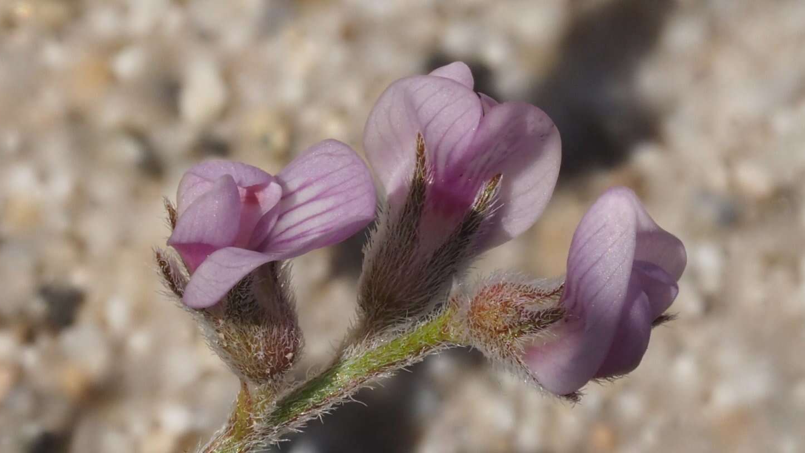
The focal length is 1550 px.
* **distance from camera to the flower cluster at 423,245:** 0.05 m
